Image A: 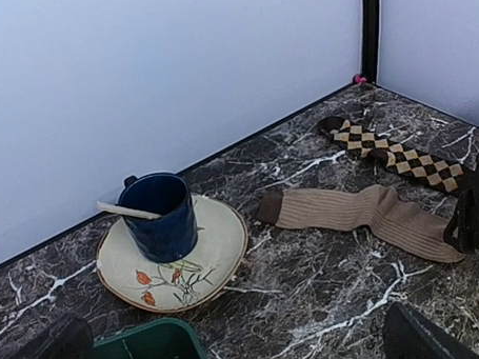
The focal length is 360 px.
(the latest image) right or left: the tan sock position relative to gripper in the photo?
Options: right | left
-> right
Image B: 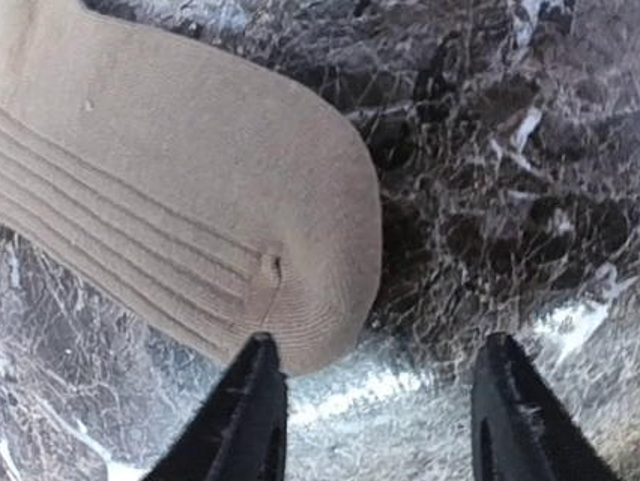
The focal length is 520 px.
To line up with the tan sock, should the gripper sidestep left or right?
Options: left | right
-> left
